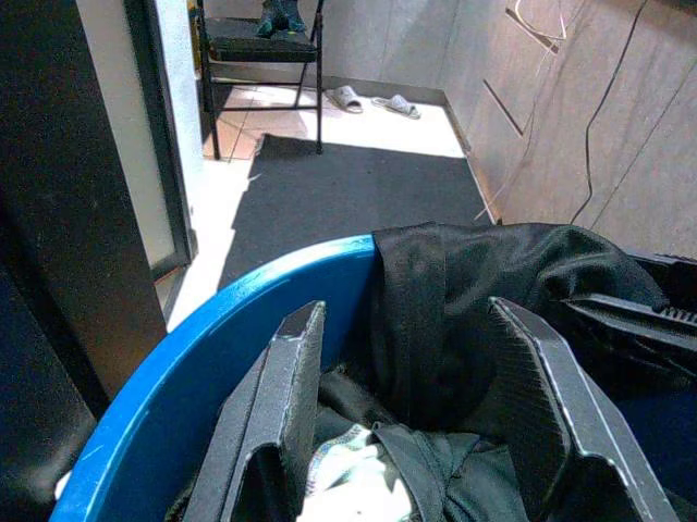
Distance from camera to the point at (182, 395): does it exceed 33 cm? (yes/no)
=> no
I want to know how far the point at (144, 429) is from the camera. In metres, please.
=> 0.149 m
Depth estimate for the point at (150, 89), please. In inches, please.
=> 34.3 in
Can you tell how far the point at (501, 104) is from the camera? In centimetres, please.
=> 146.7 cm
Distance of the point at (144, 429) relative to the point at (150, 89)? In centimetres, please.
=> 88.4 cm
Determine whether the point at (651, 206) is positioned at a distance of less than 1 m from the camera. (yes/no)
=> yes
